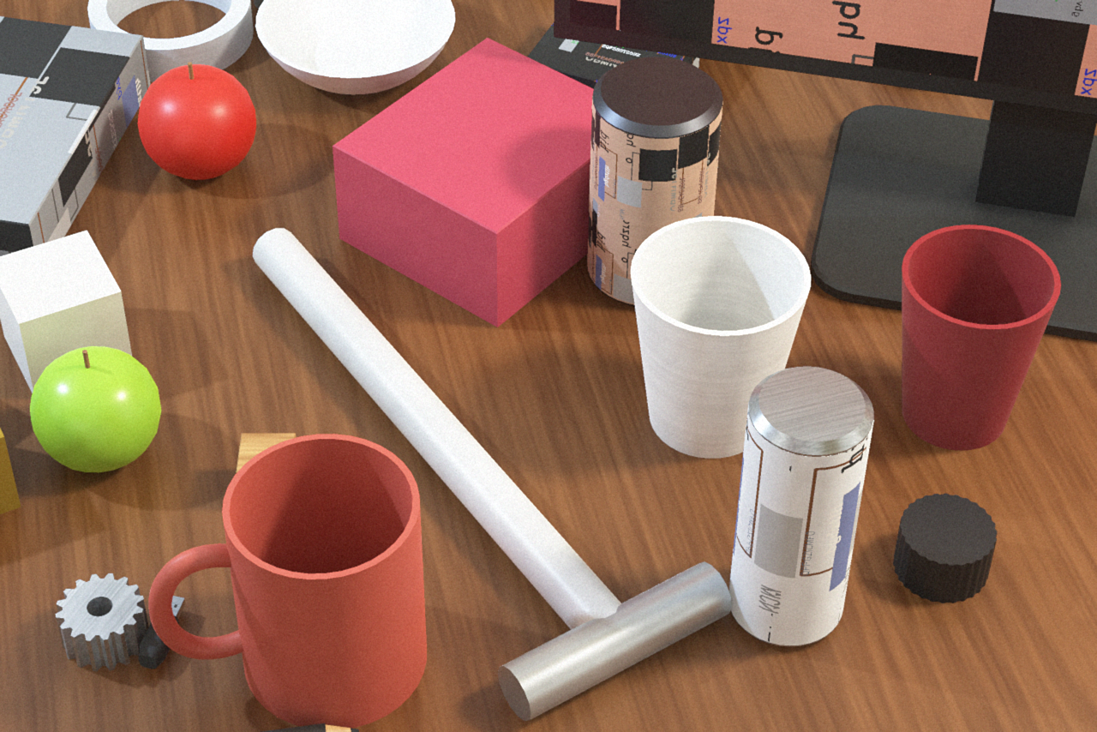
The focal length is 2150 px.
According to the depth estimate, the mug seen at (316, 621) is 89.8 cm from the camera.
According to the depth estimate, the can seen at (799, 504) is 91.5 cm from the camera.
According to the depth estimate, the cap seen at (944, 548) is 99.4 cm from the camera.
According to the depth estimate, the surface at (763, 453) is 90.7 cm from the camera.
